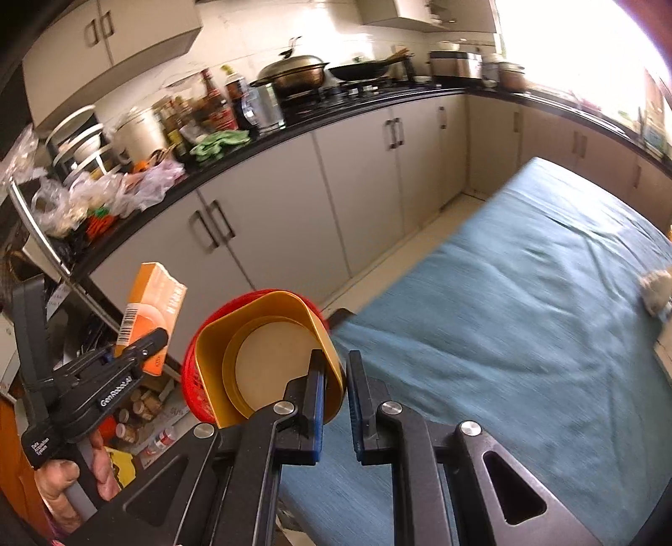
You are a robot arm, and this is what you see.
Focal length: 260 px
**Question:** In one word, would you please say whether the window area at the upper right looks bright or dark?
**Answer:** Bright

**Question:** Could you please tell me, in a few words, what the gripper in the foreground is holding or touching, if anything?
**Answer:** A yellow-orange cup

**Question:** Distance from camera: which is greater, the spot at x=376, y=354 or the spot at x=359, y=196? Reply in plain English.
**Answer:** It would be the spot at x=359, y=196.

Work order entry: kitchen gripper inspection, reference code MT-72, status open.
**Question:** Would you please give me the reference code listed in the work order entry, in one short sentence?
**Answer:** The reference code is MT-72.

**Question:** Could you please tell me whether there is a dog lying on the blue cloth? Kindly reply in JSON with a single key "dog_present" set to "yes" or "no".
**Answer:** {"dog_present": "no"}

**Question:** What's the z-distance of the yellow-orange cup at pixel x=261, y=361 from the camera in cm? Reply in plain English.
**Answer:** It's roughly 12 centimetres from the lens.

